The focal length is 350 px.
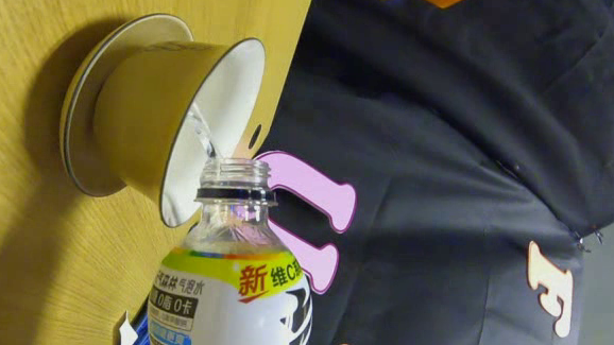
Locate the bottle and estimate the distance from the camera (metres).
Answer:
(228, 343), 0.075 metres

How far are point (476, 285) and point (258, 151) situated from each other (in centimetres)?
66.6

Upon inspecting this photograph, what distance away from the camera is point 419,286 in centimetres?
70.2

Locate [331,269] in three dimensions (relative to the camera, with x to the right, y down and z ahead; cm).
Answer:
(5.7, 22.3, 67.2)

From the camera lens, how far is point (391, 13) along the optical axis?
2.987 ft

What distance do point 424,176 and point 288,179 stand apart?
0.353 metres

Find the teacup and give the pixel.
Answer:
(155,125)

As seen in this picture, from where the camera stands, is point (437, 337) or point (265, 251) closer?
point (265, 251)

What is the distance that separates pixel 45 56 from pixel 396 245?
0.766 metres

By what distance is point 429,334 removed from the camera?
0.633m

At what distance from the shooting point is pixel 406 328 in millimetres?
631

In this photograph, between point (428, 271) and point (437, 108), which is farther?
point (437, 108)

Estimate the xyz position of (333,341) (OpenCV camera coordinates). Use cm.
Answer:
(6.7, 37.1, 59.0)

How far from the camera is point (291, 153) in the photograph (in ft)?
2.652

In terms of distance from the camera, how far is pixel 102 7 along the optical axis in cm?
11.1

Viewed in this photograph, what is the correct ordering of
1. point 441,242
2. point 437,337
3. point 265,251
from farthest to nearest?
point 441,242 → point 437,337 → point 265,251

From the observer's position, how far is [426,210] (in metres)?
0.825

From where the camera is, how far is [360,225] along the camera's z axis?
0.757 meters

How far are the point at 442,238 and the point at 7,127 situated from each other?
868 millimetres
